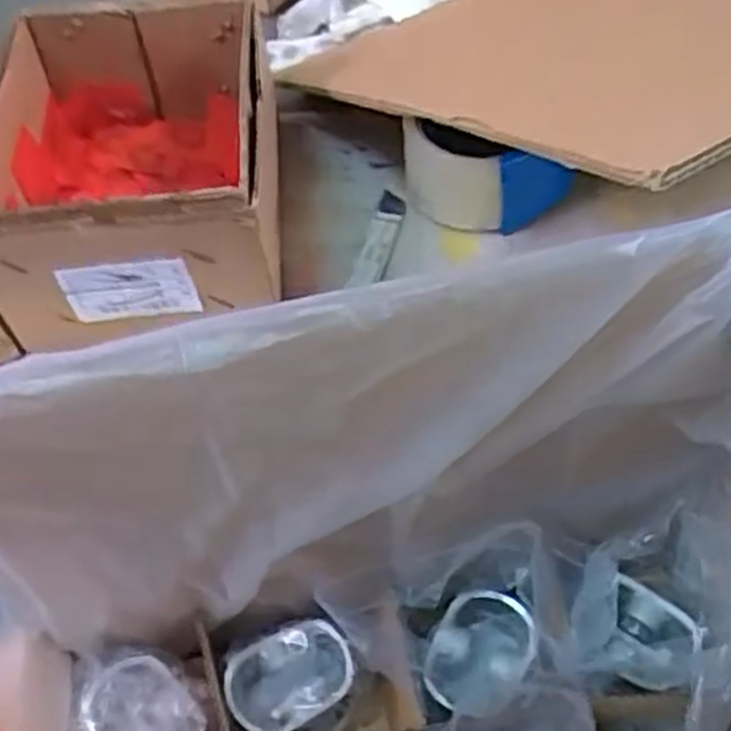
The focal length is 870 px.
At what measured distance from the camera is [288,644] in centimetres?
50.7

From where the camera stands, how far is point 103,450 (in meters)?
0.35

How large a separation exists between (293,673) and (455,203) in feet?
0.97

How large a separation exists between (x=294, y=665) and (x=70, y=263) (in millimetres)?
260

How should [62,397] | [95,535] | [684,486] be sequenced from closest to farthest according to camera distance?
[62,397]
[95,535]
[684,486]

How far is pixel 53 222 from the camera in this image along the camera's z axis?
1.417ft

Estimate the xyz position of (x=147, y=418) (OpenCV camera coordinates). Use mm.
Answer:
(-84, 21, 335)

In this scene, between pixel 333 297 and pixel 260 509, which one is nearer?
pixel 333 297

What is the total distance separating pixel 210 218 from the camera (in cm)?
43.1

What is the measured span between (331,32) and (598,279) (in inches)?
16.07

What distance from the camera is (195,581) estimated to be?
45.5 cm

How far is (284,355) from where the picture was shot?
31.9cm

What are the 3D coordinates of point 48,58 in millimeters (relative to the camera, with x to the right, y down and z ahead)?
(-196, -188, 561)

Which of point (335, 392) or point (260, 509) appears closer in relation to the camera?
point (335, 392)

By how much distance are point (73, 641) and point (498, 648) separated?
9.85 inches

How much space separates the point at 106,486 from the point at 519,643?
0.28m

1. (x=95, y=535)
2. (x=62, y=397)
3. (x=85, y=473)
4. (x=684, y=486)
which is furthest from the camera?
(x=684, y=486)

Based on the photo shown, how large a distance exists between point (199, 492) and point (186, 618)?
0.470 feet

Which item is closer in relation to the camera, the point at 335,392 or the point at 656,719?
the point at 335,392

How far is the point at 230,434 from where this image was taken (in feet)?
1.17

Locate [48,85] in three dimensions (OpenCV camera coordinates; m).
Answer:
(-0.198, -0.174, 0.567)

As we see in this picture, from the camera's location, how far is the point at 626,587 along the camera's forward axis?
51.1 cm

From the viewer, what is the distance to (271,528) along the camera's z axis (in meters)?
0.41
